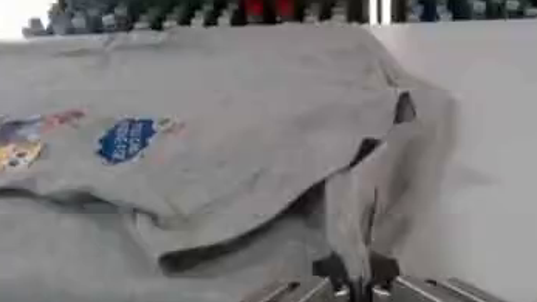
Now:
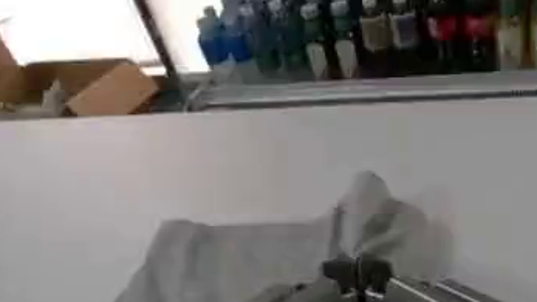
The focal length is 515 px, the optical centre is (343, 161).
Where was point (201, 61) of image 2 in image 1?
hidden
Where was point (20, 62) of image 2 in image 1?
out of view
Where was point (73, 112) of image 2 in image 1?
out of view
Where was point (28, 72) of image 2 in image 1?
out of view
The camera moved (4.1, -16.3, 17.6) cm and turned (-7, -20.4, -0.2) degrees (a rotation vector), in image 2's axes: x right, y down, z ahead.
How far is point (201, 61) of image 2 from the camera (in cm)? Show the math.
Same point in image 1: hidden, so can't triangulate
Depth ≈ 213.8 cm
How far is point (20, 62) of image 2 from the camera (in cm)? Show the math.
Same point in image 1: out of view, so can't triangulate
Depth ≈ 251.7 cm
